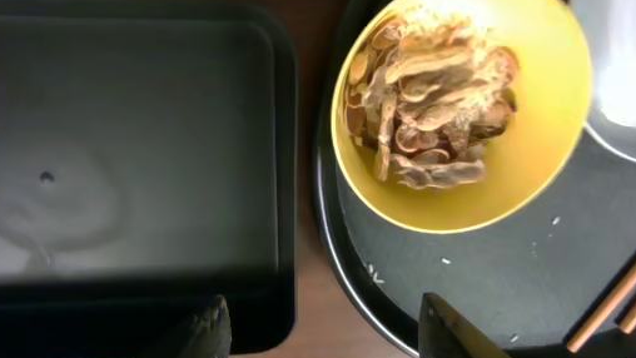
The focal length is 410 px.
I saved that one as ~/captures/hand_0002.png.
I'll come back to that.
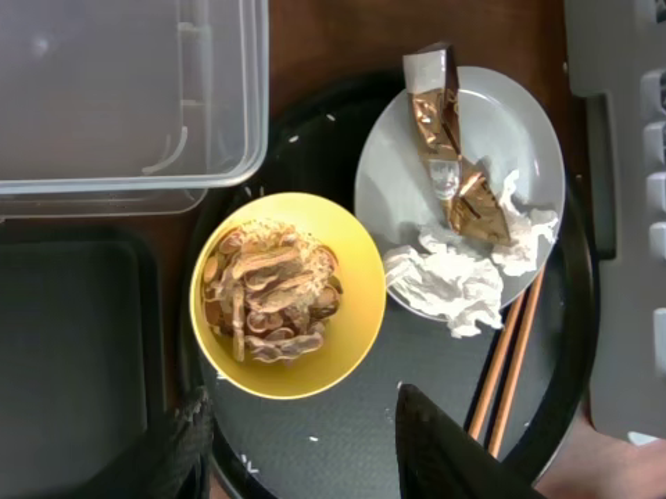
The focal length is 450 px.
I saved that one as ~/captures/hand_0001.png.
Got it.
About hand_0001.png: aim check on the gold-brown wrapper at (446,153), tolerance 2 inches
no

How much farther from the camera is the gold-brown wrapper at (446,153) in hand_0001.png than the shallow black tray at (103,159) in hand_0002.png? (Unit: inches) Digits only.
3.3

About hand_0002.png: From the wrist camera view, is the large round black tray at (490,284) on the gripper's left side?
no

